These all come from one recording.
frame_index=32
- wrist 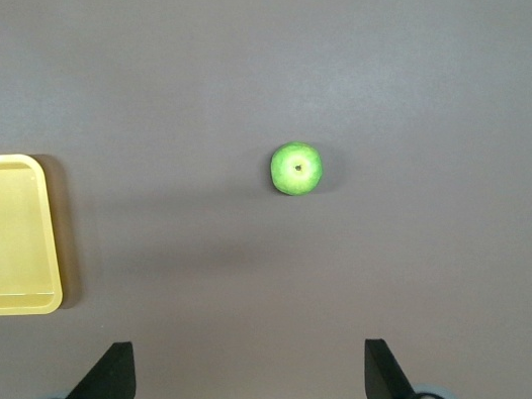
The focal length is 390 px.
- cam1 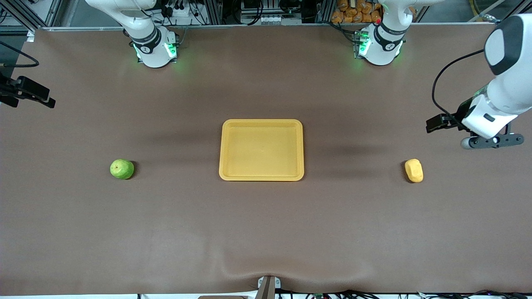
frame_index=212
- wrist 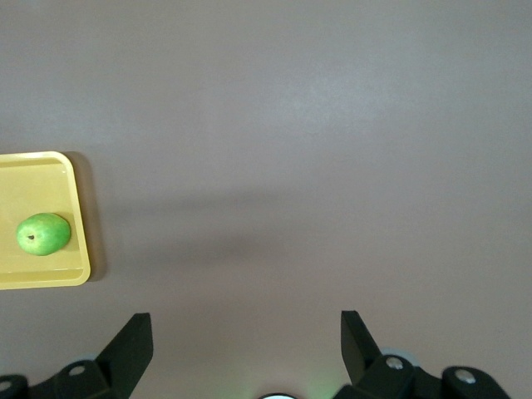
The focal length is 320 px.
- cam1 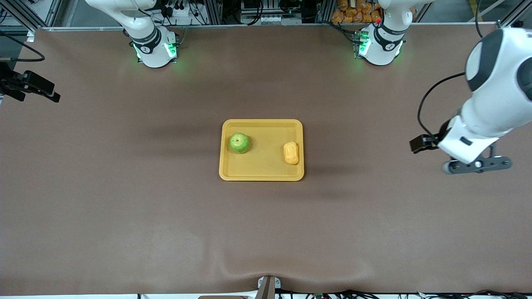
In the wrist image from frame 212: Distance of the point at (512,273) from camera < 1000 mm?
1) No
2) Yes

2) Yes

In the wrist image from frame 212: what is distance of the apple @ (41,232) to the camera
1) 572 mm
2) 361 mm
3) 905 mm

1) 572 mm

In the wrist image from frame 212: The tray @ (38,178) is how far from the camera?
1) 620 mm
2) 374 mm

1) 620 mm

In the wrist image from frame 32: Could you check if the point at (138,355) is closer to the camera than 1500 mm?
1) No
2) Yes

2) Yes

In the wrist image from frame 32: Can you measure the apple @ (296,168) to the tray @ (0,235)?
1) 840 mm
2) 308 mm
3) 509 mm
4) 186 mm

3) 509 mm

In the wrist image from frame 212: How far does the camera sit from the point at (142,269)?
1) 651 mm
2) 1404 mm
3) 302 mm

1) 651 mm

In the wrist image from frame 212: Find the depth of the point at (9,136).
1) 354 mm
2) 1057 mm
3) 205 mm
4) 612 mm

4) 612 mm

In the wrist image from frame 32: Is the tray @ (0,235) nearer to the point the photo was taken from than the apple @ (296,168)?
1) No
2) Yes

1) No

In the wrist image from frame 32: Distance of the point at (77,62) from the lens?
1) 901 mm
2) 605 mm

2) 605 mm

